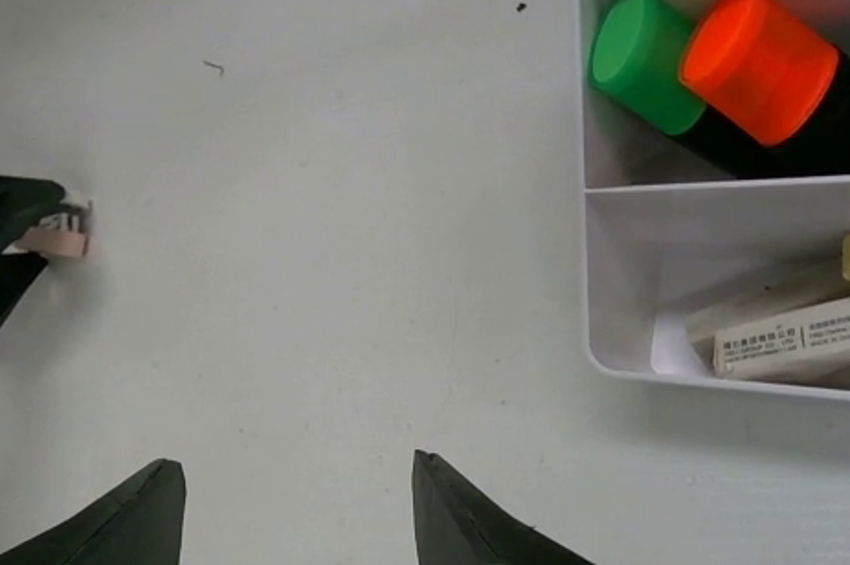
Compared with the fingertips, the orange-capped marker near (757, 65) sits off to the side by 4.3 inches right.
Ignoring sideways offset, the orange-capped marker near (757, 65) is ahead of the fingertips along the approach axis by 3.4 inches.
